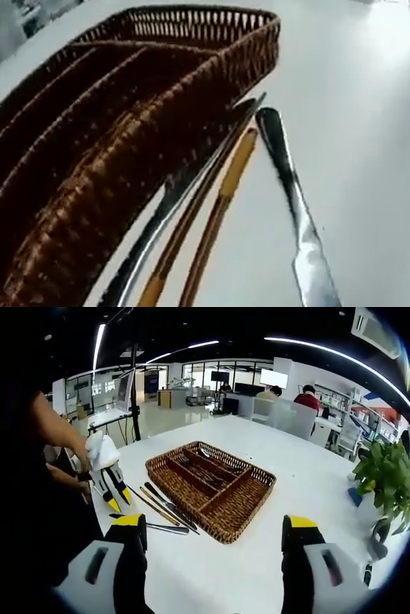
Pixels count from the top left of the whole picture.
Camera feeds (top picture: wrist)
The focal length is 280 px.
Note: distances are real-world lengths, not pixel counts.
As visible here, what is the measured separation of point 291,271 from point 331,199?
5.4 cm

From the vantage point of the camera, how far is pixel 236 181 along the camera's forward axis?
0.564 feet

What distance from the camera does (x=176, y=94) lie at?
167mm

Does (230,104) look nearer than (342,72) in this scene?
Yes

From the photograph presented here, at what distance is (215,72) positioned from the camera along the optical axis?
19.0 cm

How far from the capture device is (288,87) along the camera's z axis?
0.778 feet

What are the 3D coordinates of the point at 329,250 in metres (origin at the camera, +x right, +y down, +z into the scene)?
(0.068, 0.052, 0.132)

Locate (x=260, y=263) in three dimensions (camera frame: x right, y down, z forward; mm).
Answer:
(29, 58, 135)

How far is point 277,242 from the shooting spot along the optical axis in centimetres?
14.1

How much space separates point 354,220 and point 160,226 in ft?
0.39

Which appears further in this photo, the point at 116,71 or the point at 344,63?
the point at 344,63

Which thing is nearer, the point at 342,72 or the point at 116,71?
the point at 116,71

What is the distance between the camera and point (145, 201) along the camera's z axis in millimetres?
175

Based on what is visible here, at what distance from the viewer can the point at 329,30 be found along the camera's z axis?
1.084ft

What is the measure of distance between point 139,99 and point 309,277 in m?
0.20

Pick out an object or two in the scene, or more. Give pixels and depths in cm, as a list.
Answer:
- steel table knife [305, 248]: 13.6 cm
- wicker cutlery basket [86, 197]: 13.2 cm
- white table [384, 133]: 18.6 cm
- dark-handled knife [118, 300]: 13.6 cm

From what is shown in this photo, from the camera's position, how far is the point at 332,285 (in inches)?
4.65

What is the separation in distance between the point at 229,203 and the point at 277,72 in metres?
0.15
